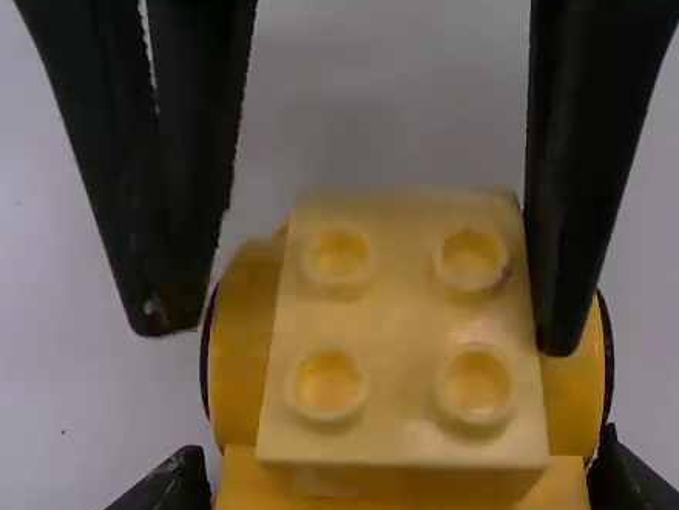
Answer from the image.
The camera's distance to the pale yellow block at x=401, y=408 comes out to 68 mm.
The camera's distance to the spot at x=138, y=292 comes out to 79 mm.
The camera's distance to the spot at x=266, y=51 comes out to 170 mm.
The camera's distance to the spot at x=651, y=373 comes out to 108 mm.
